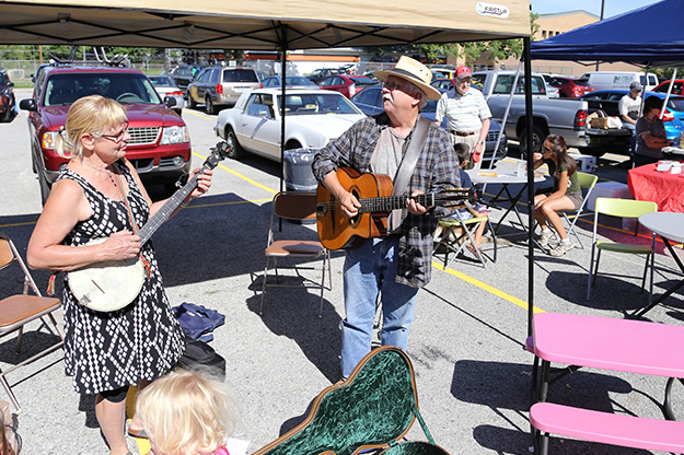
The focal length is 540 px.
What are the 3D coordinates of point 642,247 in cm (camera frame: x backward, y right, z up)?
(-497, 277, -18)

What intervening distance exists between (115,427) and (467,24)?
3.06 meters

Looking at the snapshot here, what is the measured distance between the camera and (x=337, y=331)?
428 cm

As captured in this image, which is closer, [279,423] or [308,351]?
[279,423]

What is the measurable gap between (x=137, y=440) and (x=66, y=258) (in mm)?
1271

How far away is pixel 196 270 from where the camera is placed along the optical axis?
5407 millimetres

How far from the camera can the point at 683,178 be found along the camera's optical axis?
6.68 metres

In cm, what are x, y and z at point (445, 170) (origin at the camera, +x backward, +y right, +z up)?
(-288, 56, 31)

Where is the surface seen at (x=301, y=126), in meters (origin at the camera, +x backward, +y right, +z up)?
(-9.11, -0.69, 1.73)

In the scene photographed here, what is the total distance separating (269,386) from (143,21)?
12.3ft

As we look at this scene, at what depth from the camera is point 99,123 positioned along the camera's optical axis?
2.29 m

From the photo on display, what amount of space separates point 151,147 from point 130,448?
16.5ft

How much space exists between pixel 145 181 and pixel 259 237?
7.51 ft

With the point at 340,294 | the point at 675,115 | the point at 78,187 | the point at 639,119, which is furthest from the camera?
the point at 675,115

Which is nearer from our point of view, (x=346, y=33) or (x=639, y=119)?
(x=346, y=33)

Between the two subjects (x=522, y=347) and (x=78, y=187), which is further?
(x=522, y=347)

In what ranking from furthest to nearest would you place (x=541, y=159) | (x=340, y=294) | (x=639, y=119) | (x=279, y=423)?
(x=639, y=119), (x=541, y=159), (x=340, y=294), (x=279, y=423)

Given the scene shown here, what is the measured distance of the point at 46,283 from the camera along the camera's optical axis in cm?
499

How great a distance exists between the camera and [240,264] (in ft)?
18.5

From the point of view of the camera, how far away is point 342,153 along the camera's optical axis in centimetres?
309

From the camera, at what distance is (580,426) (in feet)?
8.42

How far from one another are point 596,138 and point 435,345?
9.94m

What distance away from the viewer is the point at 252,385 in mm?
3535
